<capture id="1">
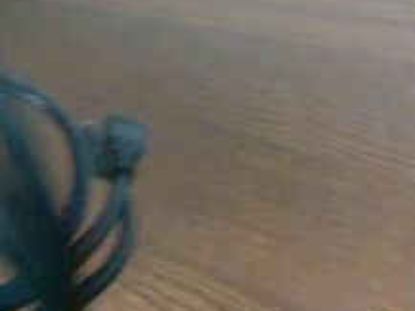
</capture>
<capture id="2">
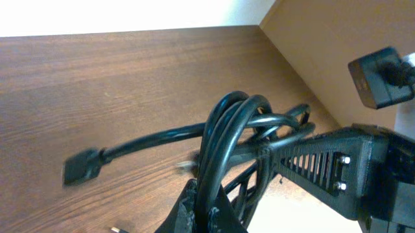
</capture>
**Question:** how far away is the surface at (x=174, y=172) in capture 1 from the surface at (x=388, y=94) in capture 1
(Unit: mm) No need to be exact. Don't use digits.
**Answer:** One hundred seventy-six millimetres

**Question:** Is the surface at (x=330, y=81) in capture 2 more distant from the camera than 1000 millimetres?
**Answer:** Nope

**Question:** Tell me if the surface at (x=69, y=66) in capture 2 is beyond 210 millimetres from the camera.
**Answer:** Yep

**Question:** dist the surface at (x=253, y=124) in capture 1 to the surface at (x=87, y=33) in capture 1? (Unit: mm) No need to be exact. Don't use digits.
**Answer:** Two hundred twenty-four millimetres

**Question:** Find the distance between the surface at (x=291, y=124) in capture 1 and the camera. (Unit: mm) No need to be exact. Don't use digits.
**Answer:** Five hundred twenty-nine millimetres

